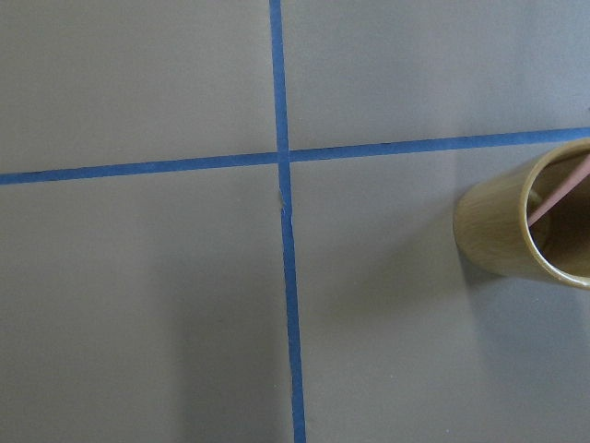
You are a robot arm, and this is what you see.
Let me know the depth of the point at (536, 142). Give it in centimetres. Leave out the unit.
35.8
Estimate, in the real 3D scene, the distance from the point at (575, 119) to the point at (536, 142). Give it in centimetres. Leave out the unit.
3.7
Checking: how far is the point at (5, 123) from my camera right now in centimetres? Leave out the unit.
39.2
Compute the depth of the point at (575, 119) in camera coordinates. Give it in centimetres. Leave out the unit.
35.6
